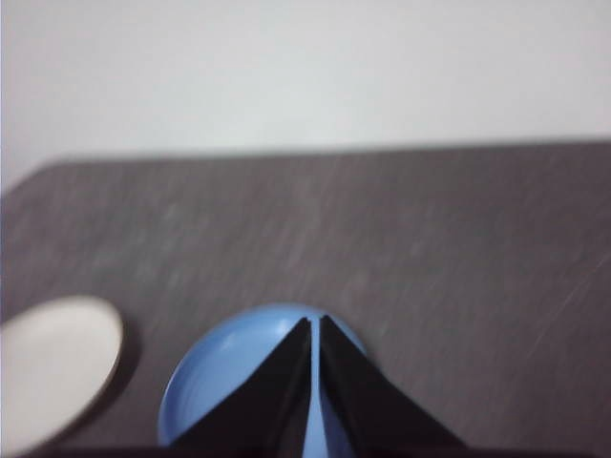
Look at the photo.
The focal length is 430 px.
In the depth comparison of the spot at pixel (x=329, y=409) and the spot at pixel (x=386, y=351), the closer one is the spot at pixel (x=329, y=409).
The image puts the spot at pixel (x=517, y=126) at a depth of 27.2 inches.
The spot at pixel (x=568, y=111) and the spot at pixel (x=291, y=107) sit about 17.3 inches from each other.
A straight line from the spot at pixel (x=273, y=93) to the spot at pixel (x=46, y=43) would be 16.8 inches long.
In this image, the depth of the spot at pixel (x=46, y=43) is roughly 30.7 inches.
